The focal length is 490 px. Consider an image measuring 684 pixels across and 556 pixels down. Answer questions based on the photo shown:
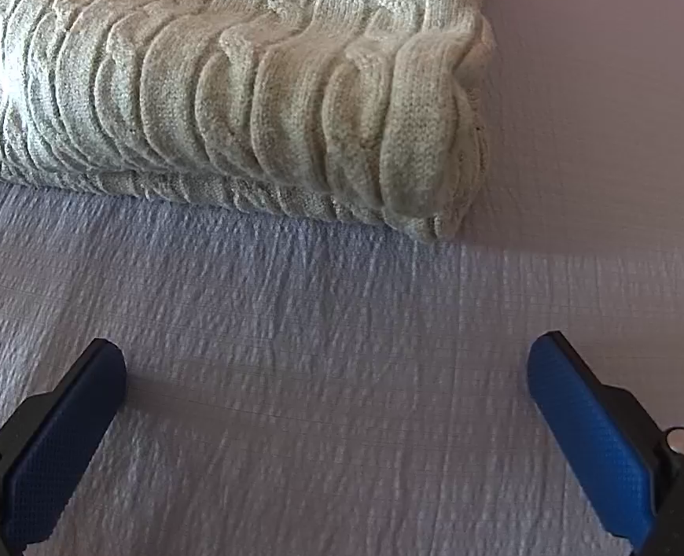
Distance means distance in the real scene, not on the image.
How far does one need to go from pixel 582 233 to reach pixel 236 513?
12.3 centimetres

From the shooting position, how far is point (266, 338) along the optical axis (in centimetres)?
11.9

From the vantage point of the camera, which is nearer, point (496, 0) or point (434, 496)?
point (434, 496)

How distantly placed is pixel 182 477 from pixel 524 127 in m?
0.15

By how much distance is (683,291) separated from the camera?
127 mm

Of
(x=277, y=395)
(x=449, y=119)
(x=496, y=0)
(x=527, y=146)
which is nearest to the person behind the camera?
(x=449, y=119)

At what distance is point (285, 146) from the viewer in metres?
0.10

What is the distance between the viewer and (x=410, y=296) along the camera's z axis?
12.5 cm

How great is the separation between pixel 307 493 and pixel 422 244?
0.234 ft

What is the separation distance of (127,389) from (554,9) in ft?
0.76

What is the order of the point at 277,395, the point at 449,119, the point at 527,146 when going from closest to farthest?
the point at 449,119 → the point at 277,395 → the point at 527,146

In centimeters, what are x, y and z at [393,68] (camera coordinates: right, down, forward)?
(1.1, -4.1, 9.0)

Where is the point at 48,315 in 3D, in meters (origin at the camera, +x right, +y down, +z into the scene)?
(-0.082, 0.013, 0.118)

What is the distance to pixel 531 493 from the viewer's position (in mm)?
104

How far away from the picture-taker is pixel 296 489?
4.09 inches

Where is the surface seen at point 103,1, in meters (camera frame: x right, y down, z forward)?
(-0.061, -0.068, 0.097)

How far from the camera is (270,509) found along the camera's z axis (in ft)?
0.33

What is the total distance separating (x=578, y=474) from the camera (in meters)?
0.09

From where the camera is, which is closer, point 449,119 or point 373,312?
point 449,119

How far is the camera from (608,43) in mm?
179

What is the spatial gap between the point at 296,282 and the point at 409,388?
0.130ft

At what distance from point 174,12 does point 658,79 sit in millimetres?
200

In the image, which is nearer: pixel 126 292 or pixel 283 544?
pixel 283 544
